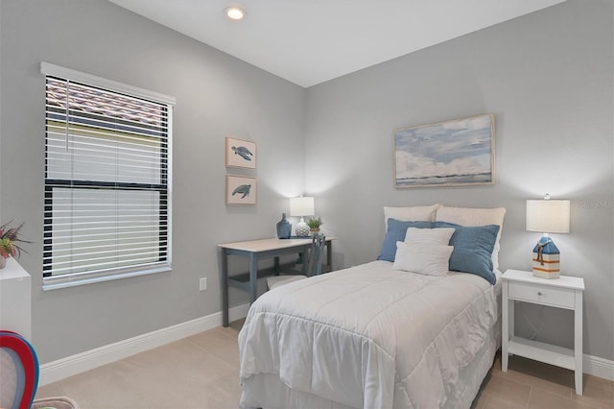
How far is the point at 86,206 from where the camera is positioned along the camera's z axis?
2.38 metres

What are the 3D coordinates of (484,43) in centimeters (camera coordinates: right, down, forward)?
(157, -142, 284)

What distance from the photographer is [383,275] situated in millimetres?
2324

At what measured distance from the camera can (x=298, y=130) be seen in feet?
13.6

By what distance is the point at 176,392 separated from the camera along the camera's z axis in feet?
6.86

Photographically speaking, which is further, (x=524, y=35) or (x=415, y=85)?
(x=415, y=85)

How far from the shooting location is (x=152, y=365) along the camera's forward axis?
2.43 m

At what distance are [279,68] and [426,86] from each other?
1.62 meters

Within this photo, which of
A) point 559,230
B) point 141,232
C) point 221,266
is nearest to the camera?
point 559,230

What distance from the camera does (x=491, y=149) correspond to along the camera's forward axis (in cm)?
278

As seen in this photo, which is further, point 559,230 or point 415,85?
point 415,85

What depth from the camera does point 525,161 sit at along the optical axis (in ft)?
8.62

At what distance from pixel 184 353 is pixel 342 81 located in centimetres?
330

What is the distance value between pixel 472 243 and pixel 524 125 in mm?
1096

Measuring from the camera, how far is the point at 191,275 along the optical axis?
3.01m

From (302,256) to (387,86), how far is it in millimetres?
2102

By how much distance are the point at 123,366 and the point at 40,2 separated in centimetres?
261

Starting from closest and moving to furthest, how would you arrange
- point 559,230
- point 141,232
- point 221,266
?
point 559,230, point 141,232, point 221,266

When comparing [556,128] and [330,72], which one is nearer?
[556,128]

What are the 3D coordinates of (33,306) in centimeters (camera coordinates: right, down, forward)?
(-182, 68, 214)

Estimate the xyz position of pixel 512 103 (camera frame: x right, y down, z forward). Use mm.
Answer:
(1721, -847, 2693)

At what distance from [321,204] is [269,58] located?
69.7 inches

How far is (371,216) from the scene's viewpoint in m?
3.60
